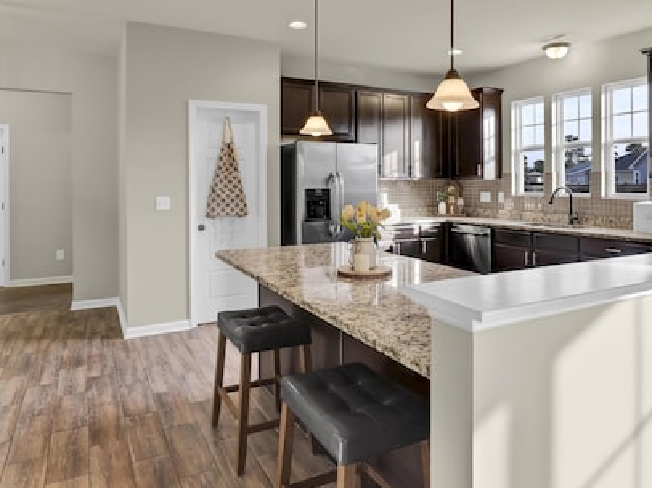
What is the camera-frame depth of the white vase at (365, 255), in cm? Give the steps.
Opposite edges: (363, 237), (363, 272)
Physical size across the view: about 16.3 cm
Size in the image = 272 - 237 = 35 px
Focal length: about 490 px
Distance from the camera = focal length * physical size / size in the image = 490 * 16.3 / 35 = 228.2 cm
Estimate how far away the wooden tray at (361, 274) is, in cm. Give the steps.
Opposite edges: (336, 272), (392, 273)
Physical size across the view: about 25.5 cm
Size in the image = sqrt((392 - 336)^2 + (273 - 272)^2) = 56 px
Distance from the camera = focal length * physical size / size in the image = 490 * 25.5 / 56 = 223.1 cm
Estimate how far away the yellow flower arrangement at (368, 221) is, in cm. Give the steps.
Opposite edges: (341, 215), (391, 215)
Physical size across the view: about 23.4 cm
Size in the image = 391 - 341 = 50 px
Distance from the camera = focal length * physical size / size in the image = 490 * 23.4 / 50 = 229.3 cm
